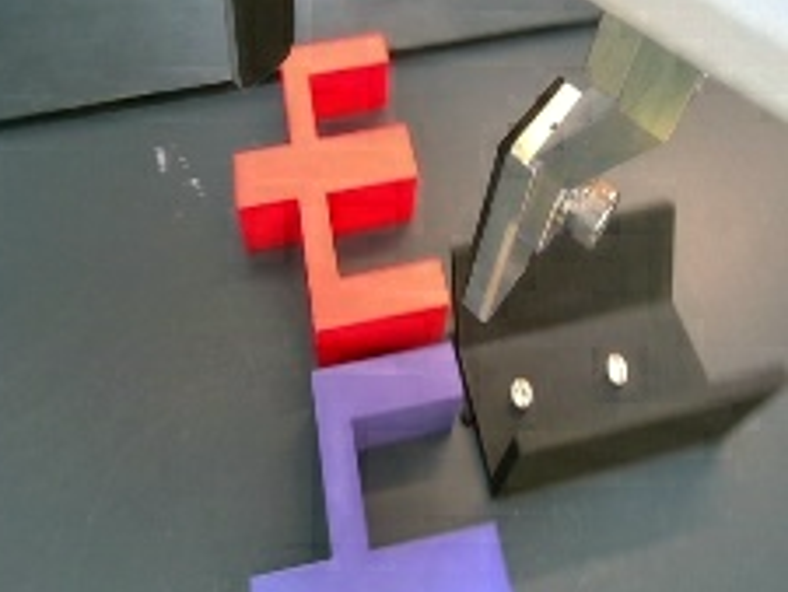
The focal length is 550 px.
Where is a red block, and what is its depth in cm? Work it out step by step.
Position in the image: (313, 190)
Edge pixels: (244, 224), (414, 182)
Span in pixels = √((414 − 244)² + (224 − 182)²) = 175 px
Real span ≈ 9.6 cm
Distance = focal length × real span ÷ span in pixels = 550 × 9.6 ÷ 175 = 30.2 cm
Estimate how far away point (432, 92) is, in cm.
37.2
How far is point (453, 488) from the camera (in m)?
0.259
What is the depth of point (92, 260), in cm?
31.8
